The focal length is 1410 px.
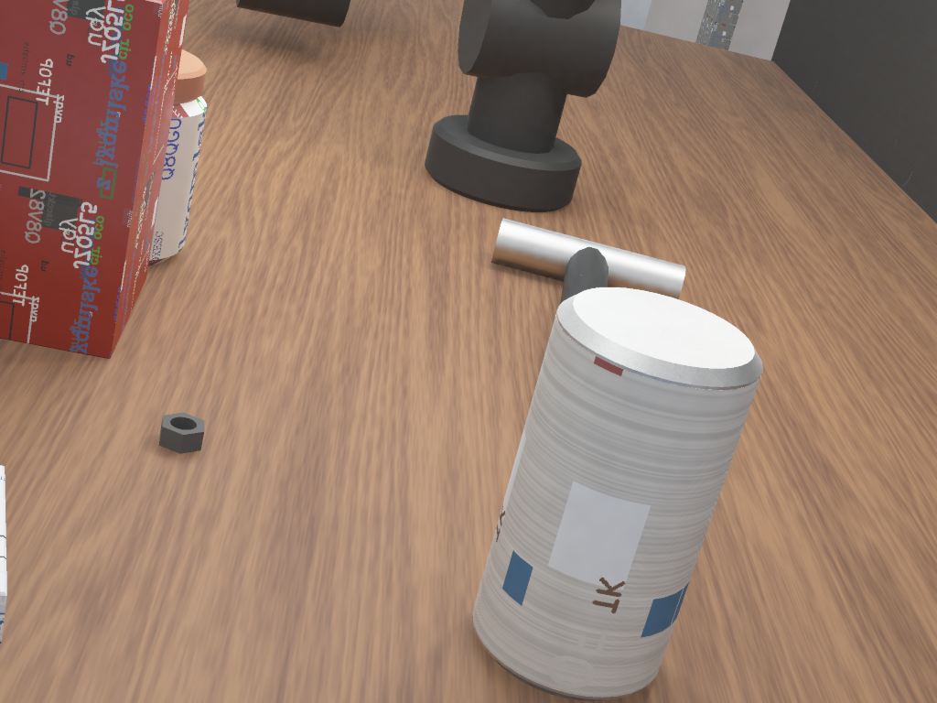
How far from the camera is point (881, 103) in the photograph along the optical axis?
1369 mm

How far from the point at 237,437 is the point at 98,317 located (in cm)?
8.4

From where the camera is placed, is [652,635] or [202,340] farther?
[202,340]

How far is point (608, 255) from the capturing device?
81.4 centimetres

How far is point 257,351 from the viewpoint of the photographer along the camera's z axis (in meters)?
0.64

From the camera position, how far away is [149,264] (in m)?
0.70

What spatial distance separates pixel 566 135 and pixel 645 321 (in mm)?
746

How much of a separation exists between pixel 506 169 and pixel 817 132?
611mm

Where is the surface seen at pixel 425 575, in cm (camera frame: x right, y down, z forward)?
(-1.5, 8.0, 50.5)

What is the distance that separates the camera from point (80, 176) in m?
0.57

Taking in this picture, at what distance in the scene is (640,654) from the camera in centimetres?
45.3

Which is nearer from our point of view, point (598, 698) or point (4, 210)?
point (598, 698)

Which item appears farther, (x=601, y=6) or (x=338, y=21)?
(x=338, y=21)

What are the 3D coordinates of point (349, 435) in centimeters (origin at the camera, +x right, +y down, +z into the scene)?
(-5.0, 3.5, 58.9)

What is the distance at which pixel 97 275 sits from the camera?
1.917 ft

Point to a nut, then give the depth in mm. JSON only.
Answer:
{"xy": [181, 433], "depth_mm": 539}

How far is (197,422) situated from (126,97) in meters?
0.13

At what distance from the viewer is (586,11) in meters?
0.90
